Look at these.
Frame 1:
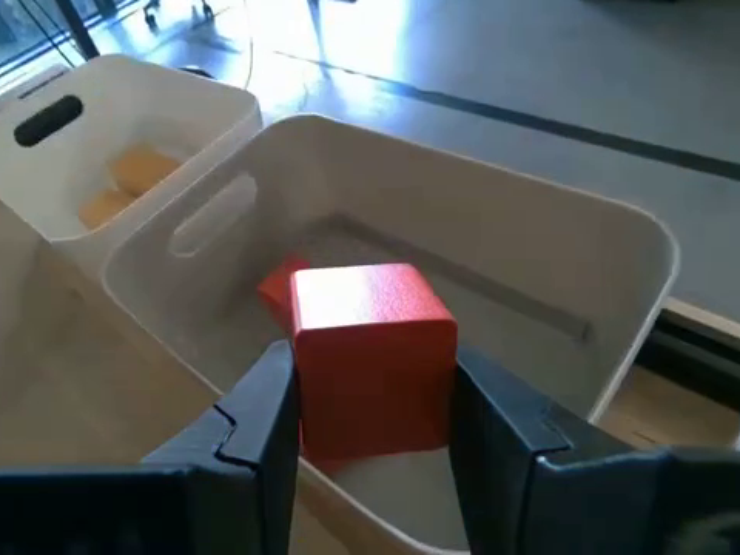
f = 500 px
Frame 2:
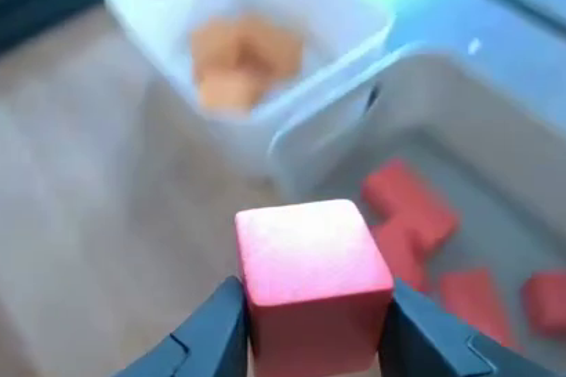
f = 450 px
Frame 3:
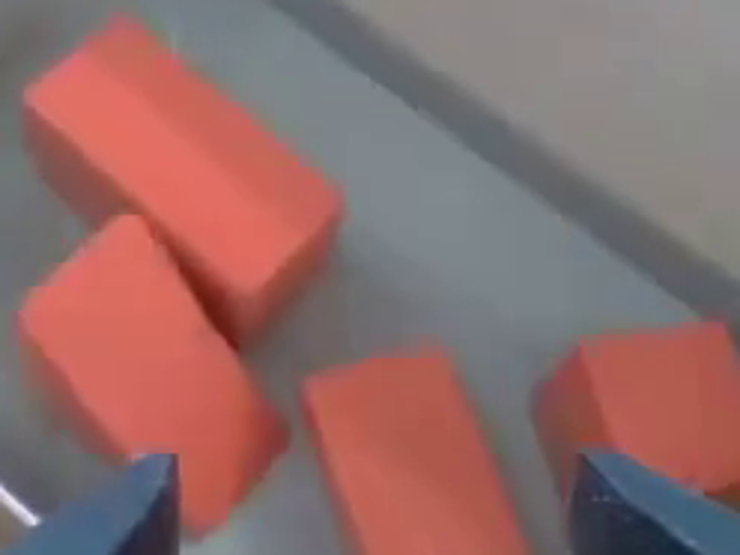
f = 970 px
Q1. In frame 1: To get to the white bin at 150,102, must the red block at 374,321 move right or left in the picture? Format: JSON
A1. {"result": "left"}

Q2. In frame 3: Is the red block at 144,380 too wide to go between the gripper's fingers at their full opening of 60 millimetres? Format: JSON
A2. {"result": false}

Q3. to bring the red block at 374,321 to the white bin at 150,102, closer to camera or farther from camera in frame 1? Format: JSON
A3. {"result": "farther"}

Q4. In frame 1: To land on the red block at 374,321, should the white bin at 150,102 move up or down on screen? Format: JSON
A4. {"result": "down"}

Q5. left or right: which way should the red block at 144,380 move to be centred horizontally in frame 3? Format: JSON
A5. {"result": "right"}

